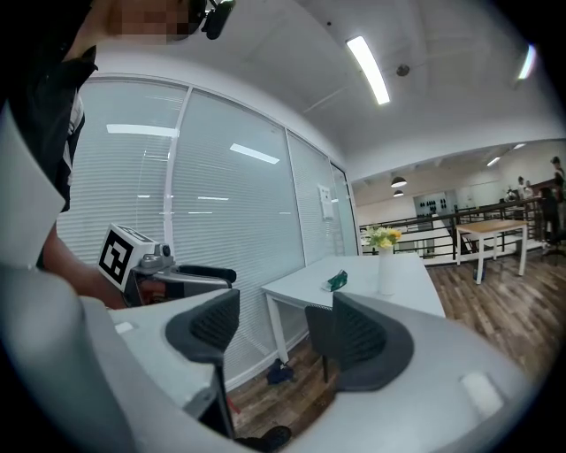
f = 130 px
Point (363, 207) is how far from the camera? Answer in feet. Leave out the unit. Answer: 15.6
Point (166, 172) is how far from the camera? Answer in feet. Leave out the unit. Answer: 2.0
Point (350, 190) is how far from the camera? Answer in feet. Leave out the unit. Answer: 9.6
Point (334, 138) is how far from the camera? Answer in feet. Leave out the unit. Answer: 9.5
